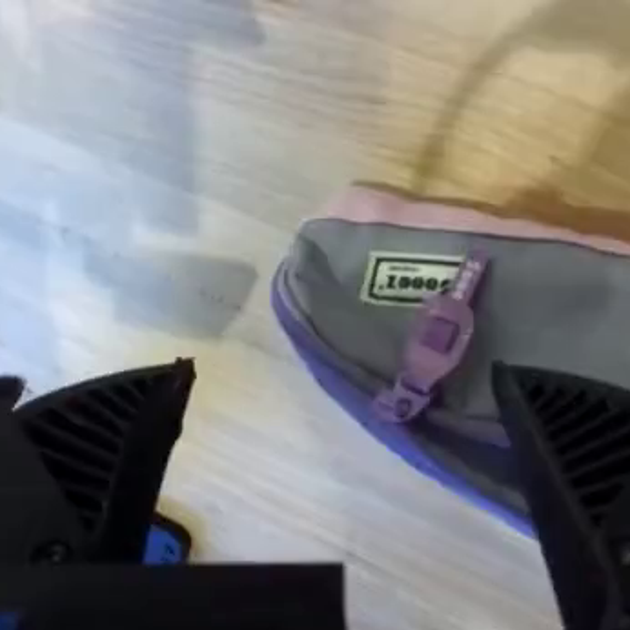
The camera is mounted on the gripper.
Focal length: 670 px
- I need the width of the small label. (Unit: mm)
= 19
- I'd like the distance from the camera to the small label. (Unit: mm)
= 240
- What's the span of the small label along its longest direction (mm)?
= 32
